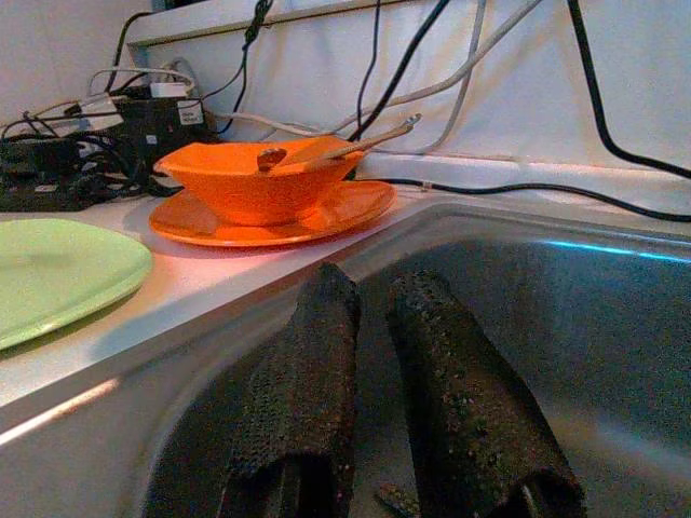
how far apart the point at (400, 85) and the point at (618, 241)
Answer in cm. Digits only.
27.6
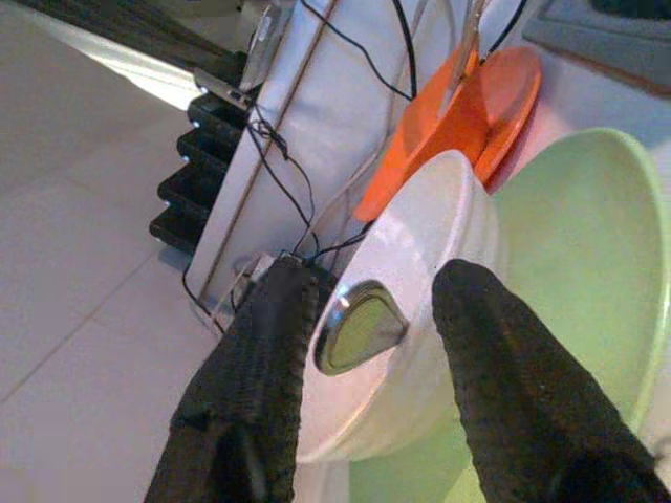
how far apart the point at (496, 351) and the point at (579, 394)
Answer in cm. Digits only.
1.3
